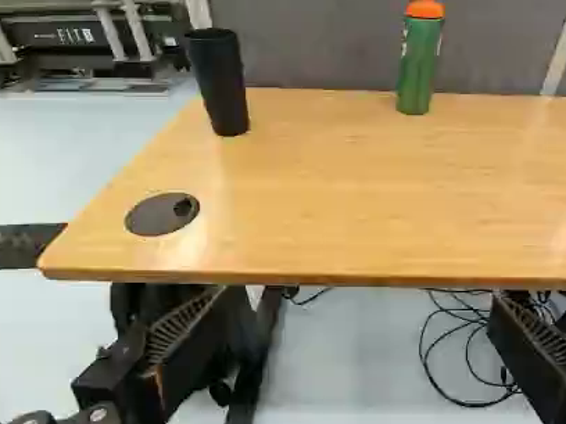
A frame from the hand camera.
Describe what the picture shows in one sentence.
A robot or gripper camera looks over a light wooden tabletop with a dark cup and a green bottle near its far edge, with black cables on the pale floor below.
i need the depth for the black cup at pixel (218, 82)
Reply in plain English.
Depth: 58.2 centimeters.
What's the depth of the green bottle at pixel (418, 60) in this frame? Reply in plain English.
I'd say 61.0 centimeters.
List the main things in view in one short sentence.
A wooden table, a black cup, a green bottle with an orange cap, black gripper parts and some loose cables are in view.
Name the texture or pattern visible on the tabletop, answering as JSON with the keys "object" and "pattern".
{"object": "tabletop", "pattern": "wood grain"}
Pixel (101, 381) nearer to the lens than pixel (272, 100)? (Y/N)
Y
